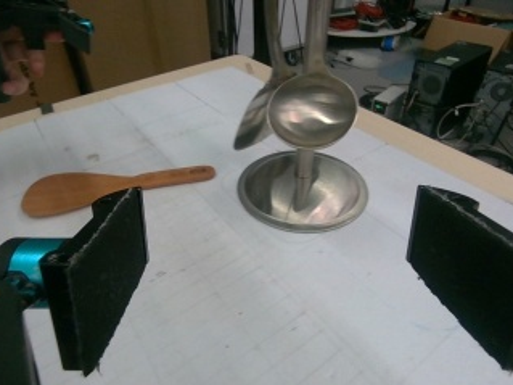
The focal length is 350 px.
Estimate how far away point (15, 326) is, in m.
0.049
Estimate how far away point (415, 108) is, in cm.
157.7
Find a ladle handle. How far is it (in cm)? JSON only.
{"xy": [316, 62], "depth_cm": 30.5}
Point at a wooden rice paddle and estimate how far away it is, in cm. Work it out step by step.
Pixel: (61, 192)
Endpoints: (23, 200), (197, 166)
Apparent size = sqrt((197 - 23)^2 + (200 - 166)^2) = 177 px
Physical size: about 19.9 cm
Depth = focal length * physical size / apparent size = 350 * 19.9 / 177 = 39.4 cm
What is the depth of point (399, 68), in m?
2.291
